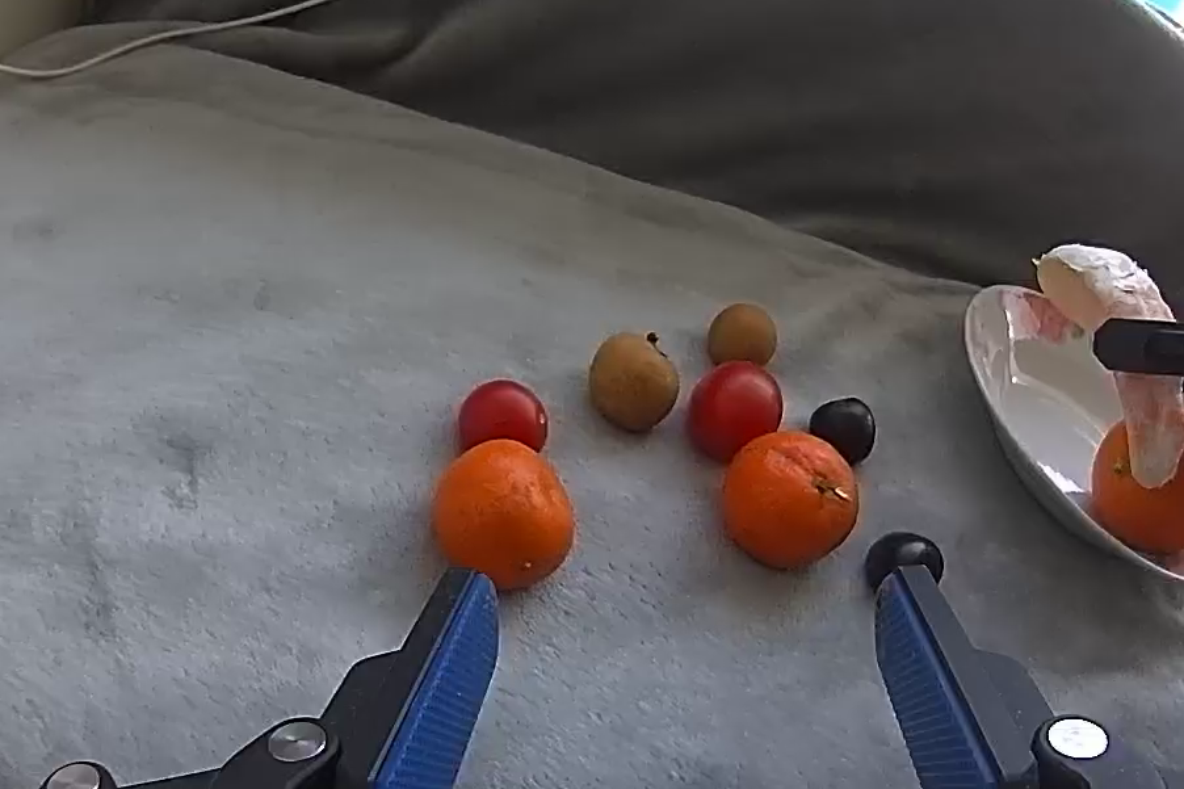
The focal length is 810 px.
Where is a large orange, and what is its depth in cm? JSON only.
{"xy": [503, 511], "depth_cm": 18.5}
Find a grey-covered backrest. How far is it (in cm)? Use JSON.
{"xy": [772, 13], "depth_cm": 35.5}
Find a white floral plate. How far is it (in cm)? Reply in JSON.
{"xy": [1049, 398], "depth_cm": 38.1}
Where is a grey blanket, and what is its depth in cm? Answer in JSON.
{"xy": [72, 457], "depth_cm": 16.0}
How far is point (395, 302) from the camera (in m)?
0.250
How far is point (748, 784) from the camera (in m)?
0.180
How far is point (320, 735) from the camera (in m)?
0.076
